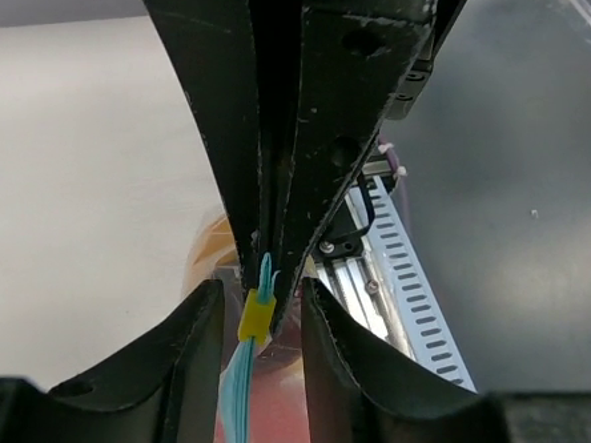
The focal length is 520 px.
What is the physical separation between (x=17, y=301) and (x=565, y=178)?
54.6 cm

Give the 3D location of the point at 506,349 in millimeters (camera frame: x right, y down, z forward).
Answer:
(179, 109, 455)

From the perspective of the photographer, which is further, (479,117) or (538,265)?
(479,117)

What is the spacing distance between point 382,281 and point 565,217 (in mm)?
215

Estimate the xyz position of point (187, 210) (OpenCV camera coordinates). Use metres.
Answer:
(-0.100, -0.010, 0.474)

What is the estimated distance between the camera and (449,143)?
571mm

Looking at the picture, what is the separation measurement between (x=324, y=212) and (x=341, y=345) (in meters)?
0.047

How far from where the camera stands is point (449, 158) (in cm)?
55.8

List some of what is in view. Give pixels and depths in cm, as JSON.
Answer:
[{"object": "teal zip strip", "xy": [240, 438], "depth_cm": 16.1}]

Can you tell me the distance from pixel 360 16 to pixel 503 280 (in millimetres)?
451

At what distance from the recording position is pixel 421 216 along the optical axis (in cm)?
51.4

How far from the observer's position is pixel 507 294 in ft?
1.584

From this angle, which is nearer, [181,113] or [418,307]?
[418,307]

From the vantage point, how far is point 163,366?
0.083m

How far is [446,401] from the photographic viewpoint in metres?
0.040

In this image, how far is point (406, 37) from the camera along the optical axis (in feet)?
0.295

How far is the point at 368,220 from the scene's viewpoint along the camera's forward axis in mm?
495

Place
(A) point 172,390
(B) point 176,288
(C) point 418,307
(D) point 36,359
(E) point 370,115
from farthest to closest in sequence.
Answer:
(C) point 418,307
(B) point 176,288
(D) point 36,359
(E) point 370,115
(A) point 172,390
